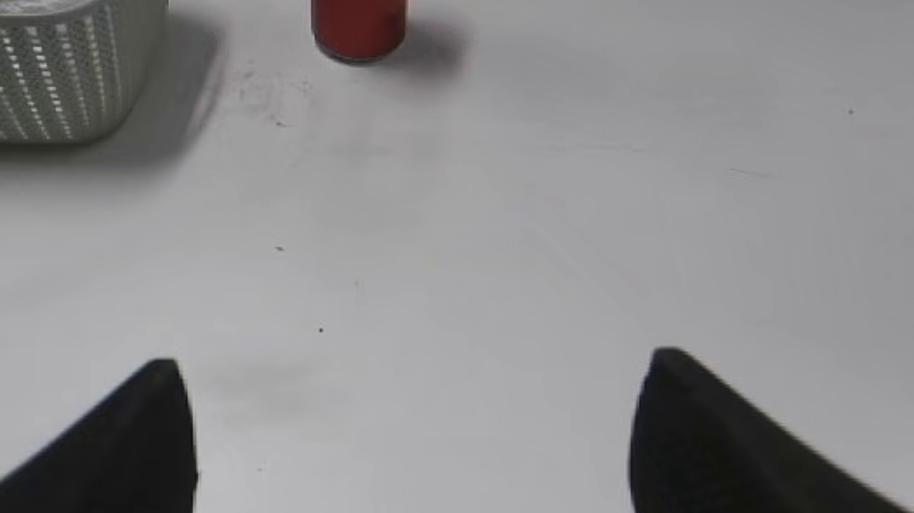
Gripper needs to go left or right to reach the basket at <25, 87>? left
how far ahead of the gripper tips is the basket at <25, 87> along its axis 279 mm
